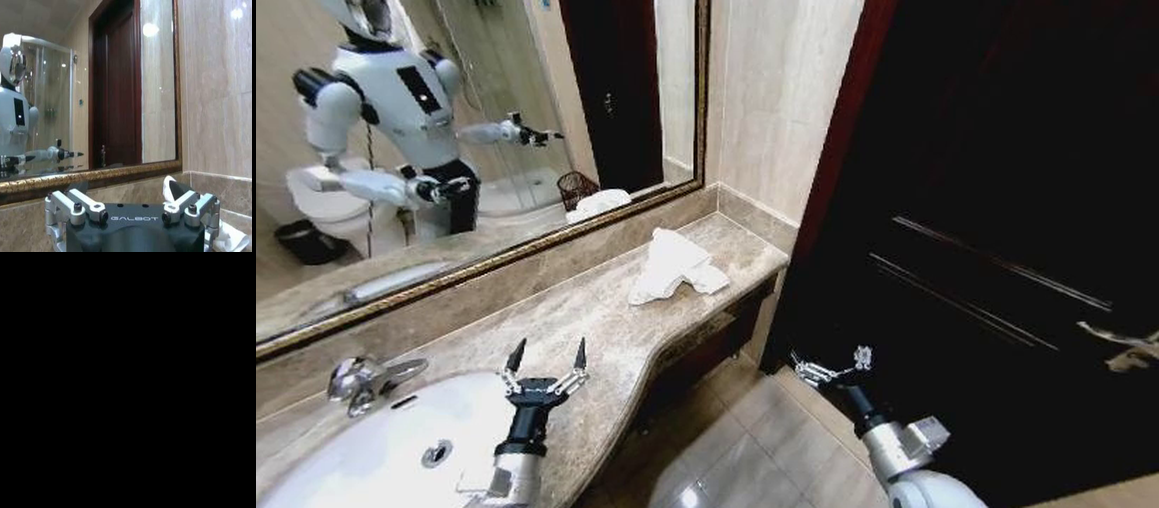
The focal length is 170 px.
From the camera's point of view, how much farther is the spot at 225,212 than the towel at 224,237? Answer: Approximately 0.27 m
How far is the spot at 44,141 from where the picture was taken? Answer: Approximately 2.21 m
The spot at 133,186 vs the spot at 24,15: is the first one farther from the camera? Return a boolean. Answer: False
